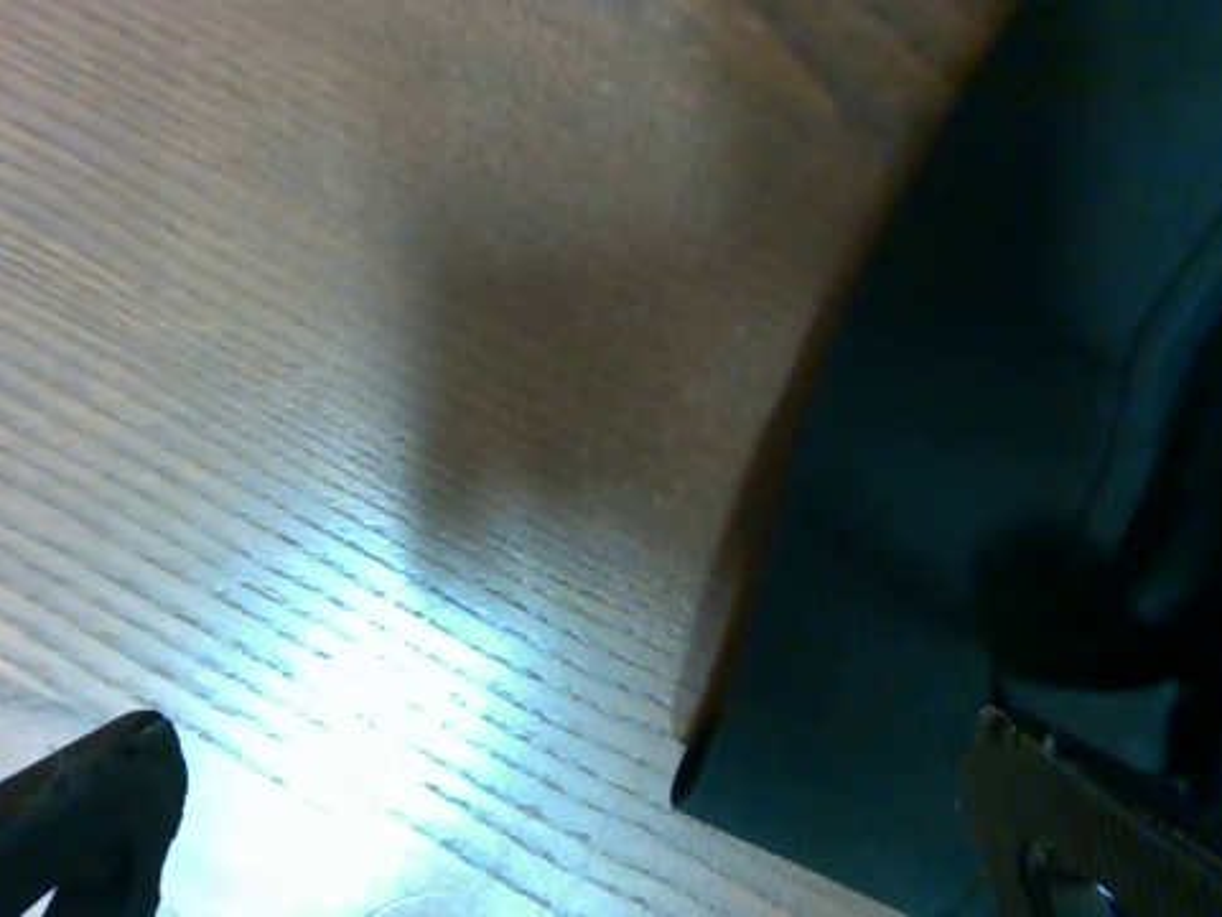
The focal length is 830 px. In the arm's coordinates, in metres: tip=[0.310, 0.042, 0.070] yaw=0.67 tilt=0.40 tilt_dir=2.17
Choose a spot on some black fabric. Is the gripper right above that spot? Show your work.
Black fabric: pixel (1062, 447)
Where the gripper would land: (558, 595)
Error right in the image ≈ 0.102 m
Error up in the image ≈ 0.033 m
Image right, in the arm's axes = (cos(yaw), sin(yaw)) = (cos(0.67), sin(0.67)) = (0.784, 0.621)
Image up, in the arm's axes = (-sin(yaw), cos(yaw)) = (-0.621, 0.784)
Move = error right · image right + error up · image up = 0.102 · (0.784, 0.621) + 0.033 · (-0.621, 0.784) = (0.059, 0.089) m
New position = tip + move = (0.310, 0.042) + (0.059, 0.089) = (0.369, 0.131) m
Distance to move = √(0.059² + 0.089²) = 0.107 m
Lined up (within 0.02 m)? 0.107 ≥ 0.02, so no
